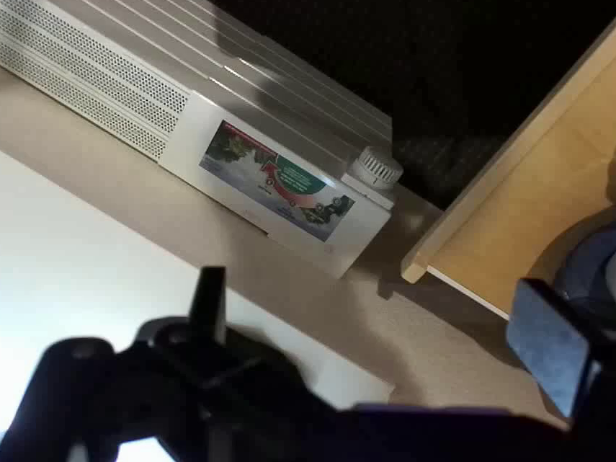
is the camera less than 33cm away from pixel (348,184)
nope
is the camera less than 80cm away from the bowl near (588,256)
yep
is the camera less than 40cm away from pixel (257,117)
nope
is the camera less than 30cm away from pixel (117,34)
nope
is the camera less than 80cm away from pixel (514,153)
yep
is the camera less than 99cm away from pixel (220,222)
yep
